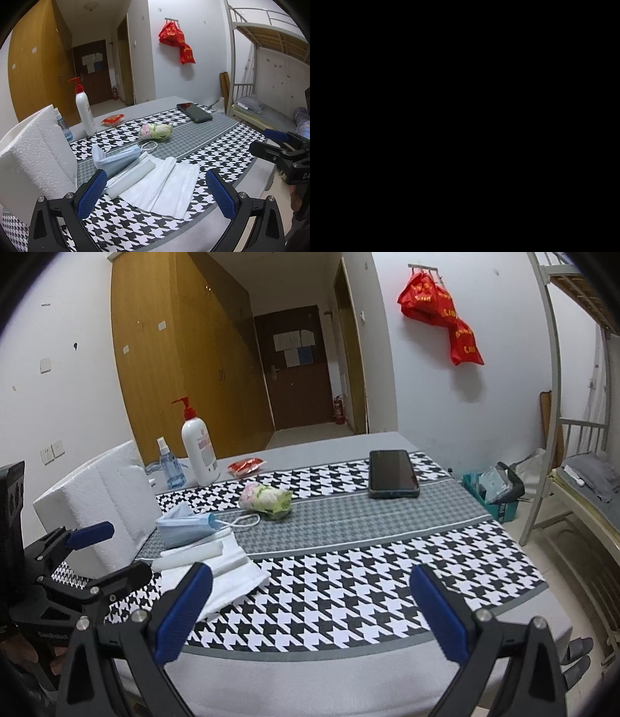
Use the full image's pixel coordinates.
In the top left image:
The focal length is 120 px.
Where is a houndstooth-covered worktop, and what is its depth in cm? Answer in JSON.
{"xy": [223, 155], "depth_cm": 24.5}
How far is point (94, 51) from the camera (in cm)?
257.4
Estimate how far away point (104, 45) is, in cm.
262.0
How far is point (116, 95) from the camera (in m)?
3.45
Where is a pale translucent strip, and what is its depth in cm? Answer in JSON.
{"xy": [132, 179], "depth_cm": 20.6}
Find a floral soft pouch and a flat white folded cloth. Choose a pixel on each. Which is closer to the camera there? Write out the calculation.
Floral soft pouch: pixel (155, 131), depth ≈ 29.4 cm
Flat white folded cloth: pixel (163, 190), depth ≈ 19.2 cm
Depths: 19.2 < 29.4
Answer: flat white folded cloth
